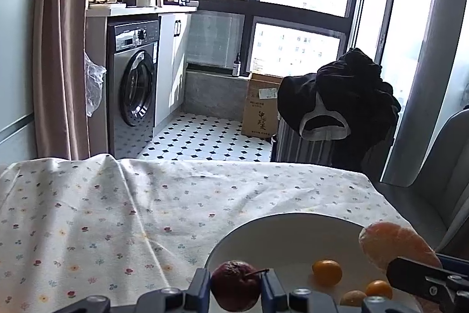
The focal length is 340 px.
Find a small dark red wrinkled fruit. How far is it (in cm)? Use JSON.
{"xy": [234, 283], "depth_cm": 14.2}
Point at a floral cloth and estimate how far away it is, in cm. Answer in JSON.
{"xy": [35, 236], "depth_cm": 29.4}
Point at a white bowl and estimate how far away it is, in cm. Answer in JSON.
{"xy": [285, 242], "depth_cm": 31.6}
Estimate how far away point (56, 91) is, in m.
1.002
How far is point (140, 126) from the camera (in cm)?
191.3
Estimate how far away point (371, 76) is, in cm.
108.6
